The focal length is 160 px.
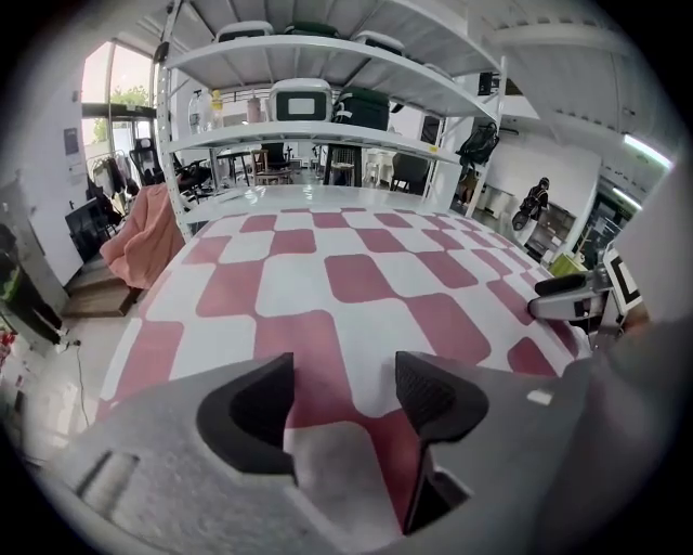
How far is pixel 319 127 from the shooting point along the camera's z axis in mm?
566

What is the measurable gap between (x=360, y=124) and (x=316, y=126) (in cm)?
26.9

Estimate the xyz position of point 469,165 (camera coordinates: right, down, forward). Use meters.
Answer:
(0.790, -0.718, 0.797)

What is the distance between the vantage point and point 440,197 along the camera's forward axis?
57.37 inches

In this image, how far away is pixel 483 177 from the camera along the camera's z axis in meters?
0.915

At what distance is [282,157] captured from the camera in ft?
9.972

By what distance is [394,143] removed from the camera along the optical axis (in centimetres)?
69.1

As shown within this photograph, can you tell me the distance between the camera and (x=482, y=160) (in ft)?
2.588

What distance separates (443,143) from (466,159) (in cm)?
65.7

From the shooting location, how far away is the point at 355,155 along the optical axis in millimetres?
1539

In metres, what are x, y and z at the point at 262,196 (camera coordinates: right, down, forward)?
(-0.513, -0.472, 0.860)

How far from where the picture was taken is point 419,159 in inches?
61.37

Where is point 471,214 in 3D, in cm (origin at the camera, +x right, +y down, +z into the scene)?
(97.3, -48.3, 106.5)

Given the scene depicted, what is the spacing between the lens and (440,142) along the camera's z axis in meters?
1.197
